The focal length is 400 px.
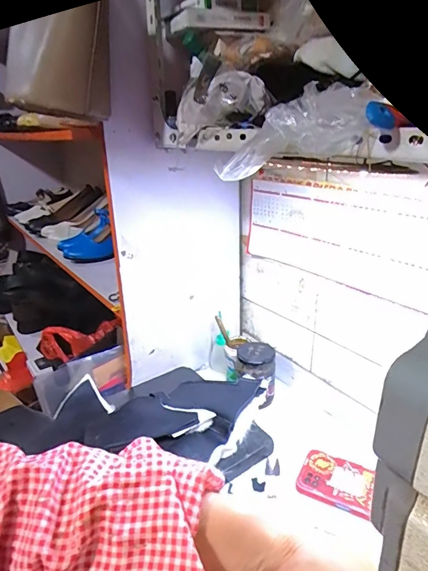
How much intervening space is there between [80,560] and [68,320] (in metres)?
1.011

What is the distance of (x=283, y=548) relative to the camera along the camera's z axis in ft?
0.789

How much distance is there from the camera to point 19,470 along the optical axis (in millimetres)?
257

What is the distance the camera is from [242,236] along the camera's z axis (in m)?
0.757

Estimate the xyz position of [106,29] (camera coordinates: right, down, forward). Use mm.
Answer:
(-119, -281, 445)

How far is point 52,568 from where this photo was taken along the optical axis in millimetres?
231

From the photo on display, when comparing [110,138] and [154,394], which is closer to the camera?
[110,138]

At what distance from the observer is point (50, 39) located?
0.472m

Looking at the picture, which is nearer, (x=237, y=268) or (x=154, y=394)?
(x=154, y=394)

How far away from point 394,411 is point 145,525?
7.71 inches

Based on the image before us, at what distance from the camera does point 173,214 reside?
659 mm

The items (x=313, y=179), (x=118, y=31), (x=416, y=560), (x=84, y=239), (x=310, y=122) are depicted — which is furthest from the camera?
(x=84, y=239)

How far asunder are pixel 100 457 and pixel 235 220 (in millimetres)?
522

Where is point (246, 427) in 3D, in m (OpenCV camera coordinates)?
(0.049, 0.213, 0.608)

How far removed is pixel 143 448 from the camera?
27.7 cm

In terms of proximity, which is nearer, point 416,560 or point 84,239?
point 416,560

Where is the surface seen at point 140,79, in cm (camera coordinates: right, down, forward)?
(-9.6, -26.8, 52.7)

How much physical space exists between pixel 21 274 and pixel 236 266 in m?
1.141

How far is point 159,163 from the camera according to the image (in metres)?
0.596

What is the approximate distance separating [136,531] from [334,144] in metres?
0.307

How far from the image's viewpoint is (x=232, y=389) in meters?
0.653

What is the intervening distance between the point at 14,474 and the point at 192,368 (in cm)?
55.8

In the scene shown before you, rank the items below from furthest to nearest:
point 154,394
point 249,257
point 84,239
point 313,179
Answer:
point 84,239
point 249,257
point 154,394
point 313,179
